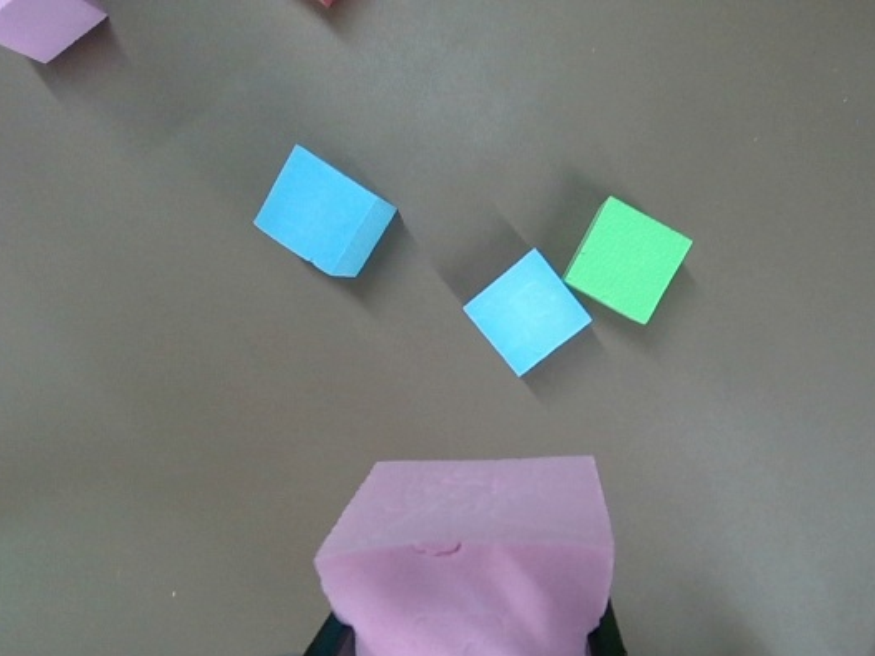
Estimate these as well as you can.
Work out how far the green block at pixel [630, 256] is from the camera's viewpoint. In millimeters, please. ~407 millimeters
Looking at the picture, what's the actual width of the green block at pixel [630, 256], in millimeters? ~60 millimeters
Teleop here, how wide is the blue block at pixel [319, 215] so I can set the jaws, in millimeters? ~76 millimeters
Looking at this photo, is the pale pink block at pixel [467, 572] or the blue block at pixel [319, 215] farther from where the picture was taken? The blue block
